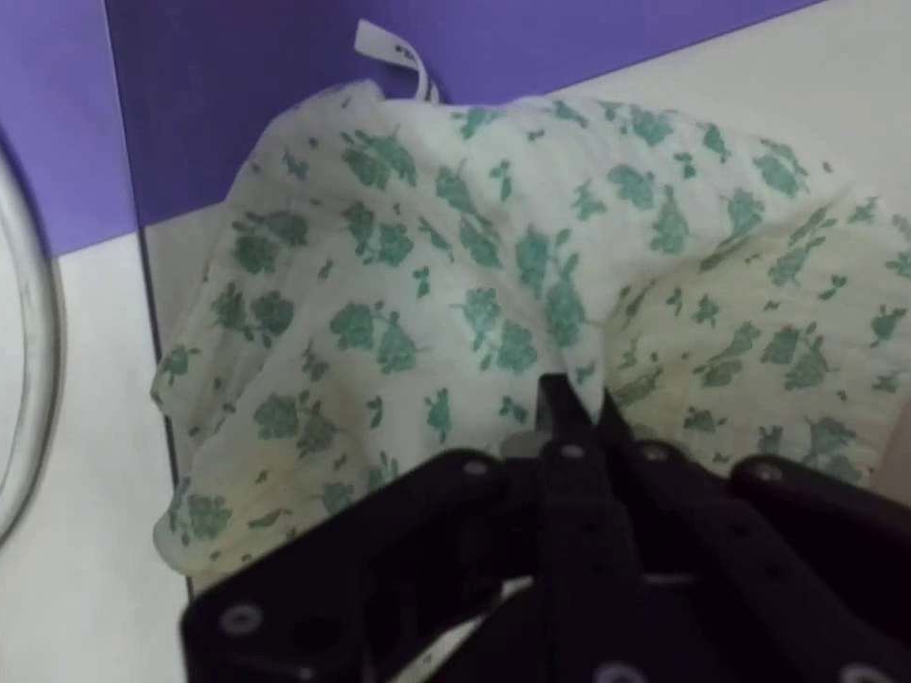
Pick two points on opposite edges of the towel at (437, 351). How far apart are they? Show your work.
Physical span ≈ 21.6 cm
Edge pixels: (200, 283), (871, 476)
Apparent span = √((871 − 200)² + (476 − 283)²) = 698 px
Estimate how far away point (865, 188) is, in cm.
20.3
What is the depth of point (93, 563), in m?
0.245
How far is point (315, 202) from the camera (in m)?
0.190
